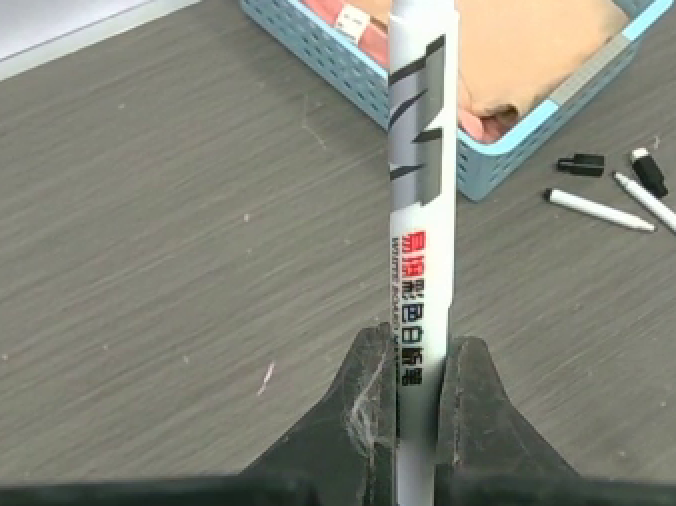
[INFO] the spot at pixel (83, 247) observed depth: 57.8 cm.
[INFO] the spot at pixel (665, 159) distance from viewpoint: 57.5 cm.
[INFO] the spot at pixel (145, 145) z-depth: 61.4 cm.
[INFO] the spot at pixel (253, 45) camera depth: 65.3 cm.
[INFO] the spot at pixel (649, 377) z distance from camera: 50.1 cm.
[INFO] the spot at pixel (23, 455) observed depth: 51.3 cm.
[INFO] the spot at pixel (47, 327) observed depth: 55.2 cm.
